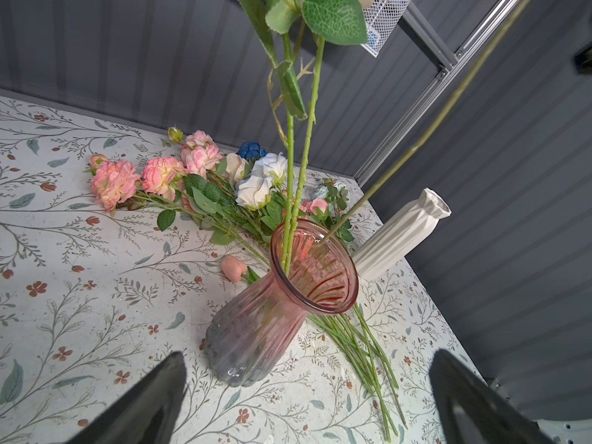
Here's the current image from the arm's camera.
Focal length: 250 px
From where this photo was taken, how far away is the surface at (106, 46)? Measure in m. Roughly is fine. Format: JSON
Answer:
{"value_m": 0.46}
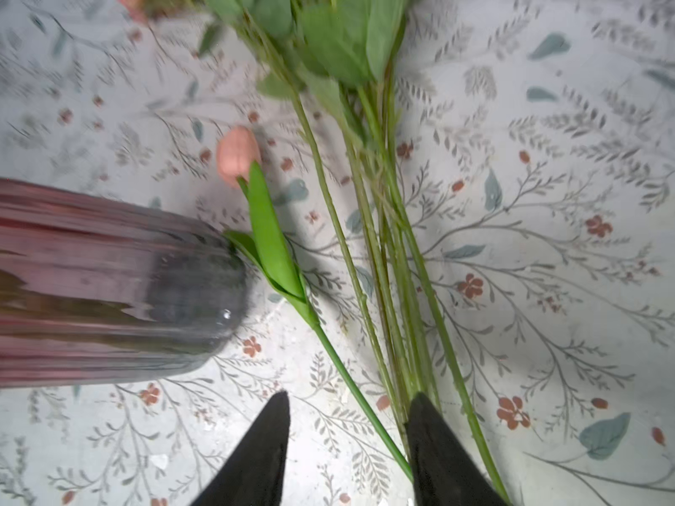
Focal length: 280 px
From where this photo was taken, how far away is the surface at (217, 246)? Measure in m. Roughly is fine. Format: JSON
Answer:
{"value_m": 0.20}
